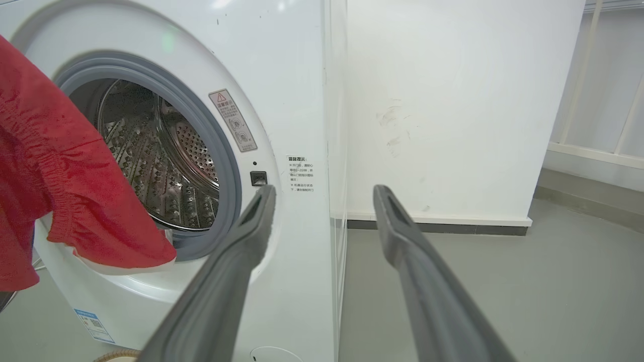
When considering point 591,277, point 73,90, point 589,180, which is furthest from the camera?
point 589,180

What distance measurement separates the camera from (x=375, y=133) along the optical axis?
0.888m

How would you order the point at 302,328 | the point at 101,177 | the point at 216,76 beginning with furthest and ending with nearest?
the point at 302,328
the point at 216,76
the point at 101,177

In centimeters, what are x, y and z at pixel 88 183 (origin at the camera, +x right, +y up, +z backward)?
(-22.4, -0.6, -23.2)

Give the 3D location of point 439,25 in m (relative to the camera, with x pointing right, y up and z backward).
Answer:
(0.354, 0.454, -0.734)

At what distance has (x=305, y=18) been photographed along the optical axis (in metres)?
0.248

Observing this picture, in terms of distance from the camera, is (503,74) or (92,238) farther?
(503,74)

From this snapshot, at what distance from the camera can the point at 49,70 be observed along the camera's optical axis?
335 millimetres

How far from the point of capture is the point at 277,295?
1.345 feet

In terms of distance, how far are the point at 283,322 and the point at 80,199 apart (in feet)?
1.163

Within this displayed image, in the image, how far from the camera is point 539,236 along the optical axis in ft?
3.049

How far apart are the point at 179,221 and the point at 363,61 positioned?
70.1 cm

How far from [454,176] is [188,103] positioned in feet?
2.861

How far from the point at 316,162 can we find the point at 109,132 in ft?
1.526

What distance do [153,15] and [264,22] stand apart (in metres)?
0.138

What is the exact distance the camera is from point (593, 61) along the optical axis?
104.9 cm

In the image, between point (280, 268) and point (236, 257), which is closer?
point (236, 257)

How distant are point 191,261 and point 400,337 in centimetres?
52.5

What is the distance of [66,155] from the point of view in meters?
0.219

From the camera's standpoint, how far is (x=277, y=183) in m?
0.341

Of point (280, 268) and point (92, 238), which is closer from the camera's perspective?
point (92, 238)

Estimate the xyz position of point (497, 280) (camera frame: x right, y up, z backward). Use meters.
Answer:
(0.546, -0.320, -0.755)

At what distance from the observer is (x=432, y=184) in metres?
0.919
